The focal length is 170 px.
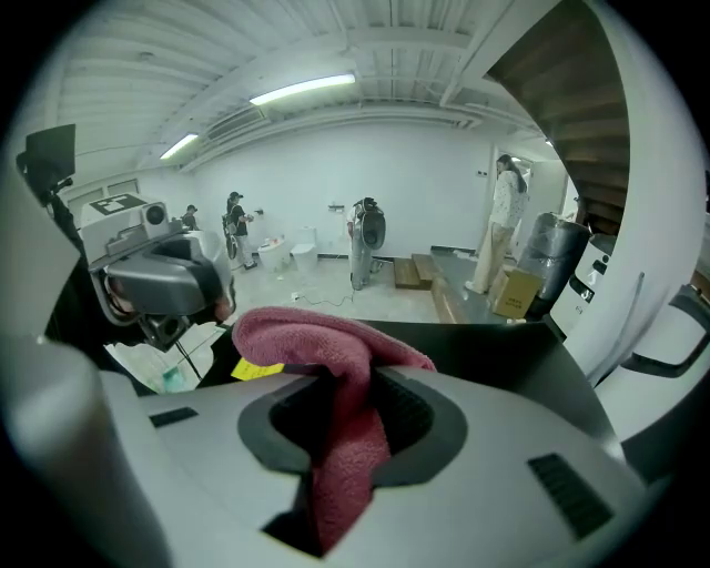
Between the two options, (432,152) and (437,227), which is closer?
(432,152)

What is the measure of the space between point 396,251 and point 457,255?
1.217 meters

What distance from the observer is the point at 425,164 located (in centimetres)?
238.3

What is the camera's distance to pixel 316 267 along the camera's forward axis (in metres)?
3.288

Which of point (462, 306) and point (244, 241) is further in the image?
point (244, 241)

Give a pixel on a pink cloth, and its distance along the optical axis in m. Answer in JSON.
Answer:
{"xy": [320, 347], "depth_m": 0.087}

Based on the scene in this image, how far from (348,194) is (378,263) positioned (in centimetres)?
142.9

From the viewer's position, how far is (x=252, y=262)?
11.143 ft

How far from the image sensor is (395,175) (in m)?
2.573

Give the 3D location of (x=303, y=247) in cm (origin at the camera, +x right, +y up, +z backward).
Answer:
(-93.1, 61.6, -314.2)

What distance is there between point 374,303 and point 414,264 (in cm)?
125.0

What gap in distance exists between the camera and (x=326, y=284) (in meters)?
2.838

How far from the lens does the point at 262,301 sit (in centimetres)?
252.9

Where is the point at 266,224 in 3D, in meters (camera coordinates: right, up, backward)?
(-1.888, 1.230, -3.404)

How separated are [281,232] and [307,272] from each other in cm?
116.9

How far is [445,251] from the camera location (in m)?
3.045

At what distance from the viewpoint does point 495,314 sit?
4.821 ft

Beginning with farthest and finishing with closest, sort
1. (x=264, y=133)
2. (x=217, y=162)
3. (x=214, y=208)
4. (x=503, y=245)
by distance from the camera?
(x=214, y=208) → (x=217, y=162) → (x=264, y=133) → (x=503, y=245)
